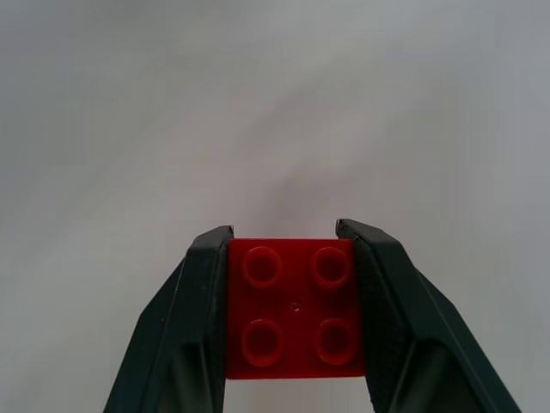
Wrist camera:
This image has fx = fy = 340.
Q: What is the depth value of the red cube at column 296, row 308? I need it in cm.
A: Depth: 8 cm.
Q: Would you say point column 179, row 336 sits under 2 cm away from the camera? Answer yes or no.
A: No
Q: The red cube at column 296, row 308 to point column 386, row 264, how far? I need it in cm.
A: Somewhere around 2 cm.
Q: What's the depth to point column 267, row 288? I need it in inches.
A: Roughly 3 in.
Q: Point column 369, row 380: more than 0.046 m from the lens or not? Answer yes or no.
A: Yes
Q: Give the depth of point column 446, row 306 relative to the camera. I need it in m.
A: 0.06 m, roughly.
